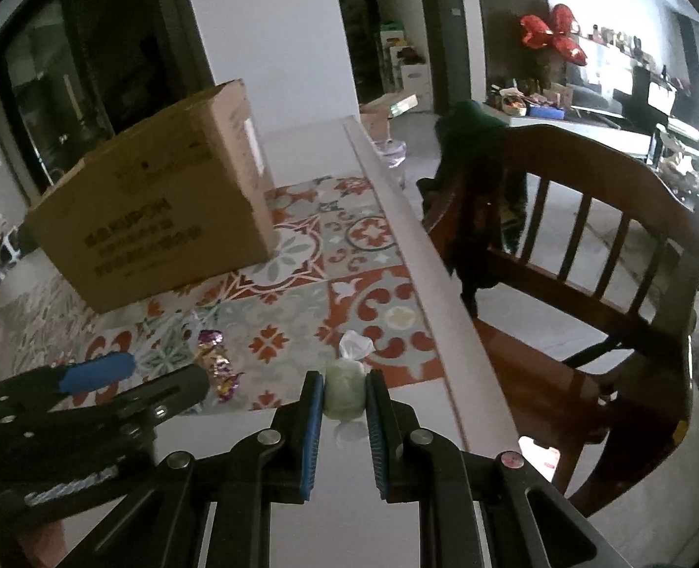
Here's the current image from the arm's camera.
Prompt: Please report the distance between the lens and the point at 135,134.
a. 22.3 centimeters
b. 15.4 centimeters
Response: b

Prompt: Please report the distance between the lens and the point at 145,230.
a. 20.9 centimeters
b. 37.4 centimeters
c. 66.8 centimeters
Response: a

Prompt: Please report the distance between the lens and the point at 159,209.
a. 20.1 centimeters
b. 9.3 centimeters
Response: a

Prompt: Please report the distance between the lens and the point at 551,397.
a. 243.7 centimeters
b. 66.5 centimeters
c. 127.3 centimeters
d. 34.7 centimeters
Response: d

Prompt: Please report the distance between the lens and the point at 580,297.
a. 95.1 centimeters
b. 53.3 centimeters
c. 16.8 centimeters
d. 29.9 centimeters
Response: d

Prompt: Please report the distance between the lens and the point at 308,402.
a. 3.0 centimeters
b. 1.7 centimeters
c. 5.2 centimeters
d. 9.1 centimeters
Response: d

